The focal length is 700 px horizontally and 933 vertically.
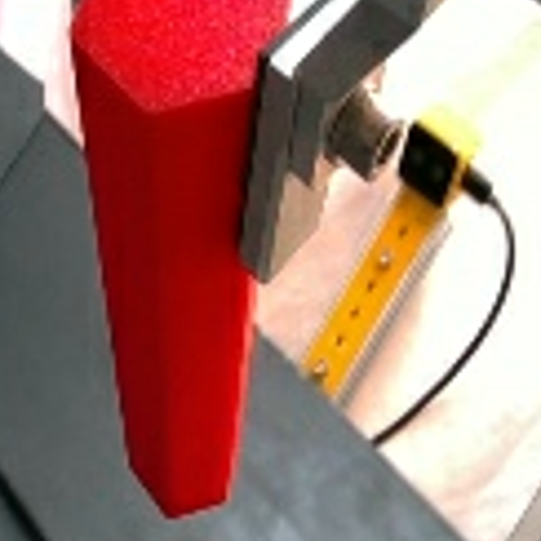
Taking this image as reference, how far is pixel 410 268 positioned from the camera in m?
0.562

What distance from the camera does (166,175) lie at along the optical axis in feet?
0.390

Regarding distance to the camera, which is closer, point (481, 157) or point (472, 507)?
point (472, 507)

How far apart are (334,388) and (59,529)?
0.240 m

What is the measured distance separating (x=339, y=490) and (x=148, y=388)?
0.307 meters

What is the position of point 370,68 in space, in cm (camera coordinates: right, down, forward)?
(1.4, -2.2, 10.6)

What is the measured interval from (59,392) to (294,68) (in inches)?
14.90

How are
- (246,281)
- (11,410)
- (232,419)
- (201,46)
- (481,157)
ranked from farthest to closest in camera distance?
1. (481,157)
2. (11,410)
3. (232,419)
4. (246,281)
5. (201,46)

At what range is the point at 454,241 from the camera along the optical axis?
0.601 metres

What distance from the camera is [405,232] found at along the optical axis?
55.7cm

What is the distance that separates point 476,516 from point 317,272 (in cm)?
19.1

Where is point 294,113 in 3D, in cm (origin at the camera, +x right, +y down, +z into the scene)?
(0.3, -1.8, 11.1)

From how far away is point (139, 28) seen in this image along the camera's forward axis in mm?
120

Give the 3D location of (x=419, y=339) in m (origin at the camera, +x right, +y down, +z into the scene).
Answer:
(0.117, 0.042, 0.588)

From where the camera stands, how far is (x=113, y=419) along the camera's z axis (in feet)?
1.463

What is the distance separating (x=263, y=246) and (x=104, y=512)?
1.033 feet

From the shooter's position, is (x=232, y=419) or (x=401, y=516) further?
(x=401, y=516)

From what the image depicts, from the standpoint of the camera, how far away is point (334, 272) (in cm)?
61.6

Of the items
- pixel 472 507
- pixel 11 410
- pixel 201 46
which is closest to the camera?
pixel 201 46

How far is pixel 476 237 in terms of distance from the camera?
599 millimetres

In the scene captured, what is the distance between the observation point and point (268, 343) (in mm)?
511

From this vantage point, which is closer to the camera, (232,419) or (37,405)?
(232,419)

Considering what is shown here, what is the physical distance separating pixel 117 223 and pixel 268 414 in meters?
0.349
